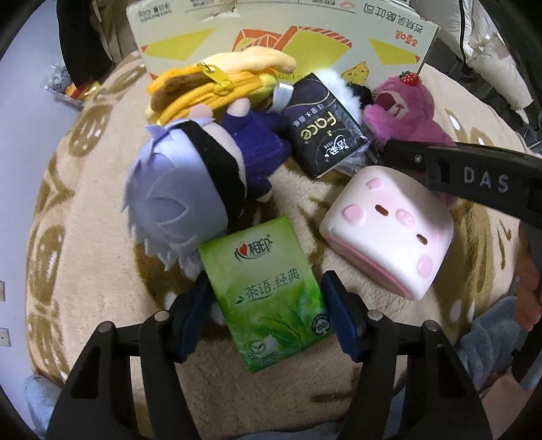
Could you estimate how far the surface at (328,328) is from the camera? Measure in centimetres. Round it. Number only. 10
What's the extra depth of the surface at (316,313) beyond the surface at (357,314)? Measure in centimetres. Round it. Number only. 2
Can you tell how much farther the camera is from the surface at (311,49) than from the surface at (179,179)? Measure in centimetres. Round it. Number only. 4
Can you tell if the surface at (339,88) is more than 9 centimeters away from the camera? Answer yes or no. Yes
